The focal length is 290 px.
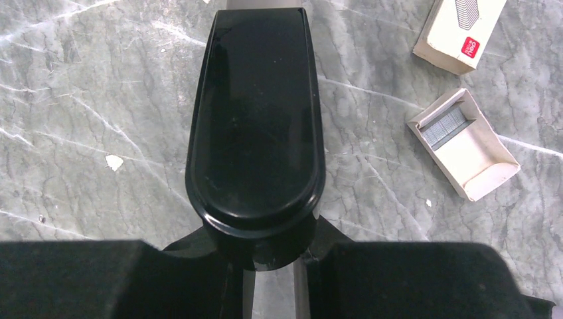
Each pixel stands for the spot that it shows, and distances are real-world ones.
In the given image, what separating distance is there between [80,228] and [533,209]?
263mm

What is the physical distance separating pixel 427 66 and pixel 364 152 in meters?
0.060

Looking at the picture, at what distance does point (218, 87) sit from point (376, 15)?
12.8cm

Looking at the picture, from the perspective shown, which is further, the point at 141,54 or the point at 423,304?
the point at 141,54

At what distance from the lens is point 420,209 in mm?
165

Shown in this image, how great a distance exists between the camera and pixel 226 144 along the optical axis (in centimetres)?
6.5

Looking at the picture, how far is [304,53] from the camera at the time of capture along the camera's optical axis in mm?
74

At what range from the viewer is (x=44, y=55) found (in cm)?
16.0

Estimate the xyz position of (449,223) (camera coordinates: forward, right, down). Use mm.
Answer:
(166, 94, 38)

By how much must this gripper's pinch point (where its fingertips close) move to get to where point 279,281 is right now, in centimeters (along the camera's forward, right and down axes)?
(1.7, 0.1, 5.3)

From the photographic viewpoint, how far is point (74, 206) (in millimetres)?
165

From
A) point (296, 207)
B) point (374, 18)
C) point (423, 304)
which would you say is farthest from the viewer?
point (374, 18)

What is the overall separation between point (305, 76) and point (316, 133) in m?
0.016

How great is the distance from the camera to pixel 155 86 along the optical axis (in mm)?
161

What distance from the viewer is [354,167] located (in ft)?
0.537

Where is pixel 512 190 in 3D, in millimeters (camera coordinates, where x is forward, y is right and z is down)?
(164, 131, 19)

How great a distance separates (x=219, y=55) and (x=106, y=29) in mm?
130

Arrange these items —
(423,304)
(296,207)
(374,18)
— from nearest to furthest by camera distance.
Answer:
(423,304) < (296,207) < (374,18)

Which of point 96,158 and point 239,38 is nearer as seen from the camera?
point 239,38

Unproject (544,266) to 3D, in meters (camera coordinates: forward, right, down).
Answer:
(0.167, 0.151, 0.064)

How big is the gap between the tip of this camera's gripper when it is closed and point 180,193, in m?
0.057

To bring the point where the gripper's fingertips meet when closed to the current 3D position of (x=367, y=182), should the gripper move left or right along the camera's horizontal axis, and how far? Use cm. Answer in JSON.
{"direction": "right", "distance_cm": 5.2}

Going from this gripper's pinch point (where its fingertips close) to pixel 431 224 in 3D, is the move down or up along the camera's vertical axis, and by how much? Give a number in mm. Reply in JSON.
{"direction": "down", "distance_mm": 20}

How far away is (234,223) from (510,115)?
175 mm

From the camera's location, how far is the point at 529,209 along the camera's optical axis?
16.5 cm

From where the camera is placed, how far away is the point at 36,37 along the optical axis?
0.160 m
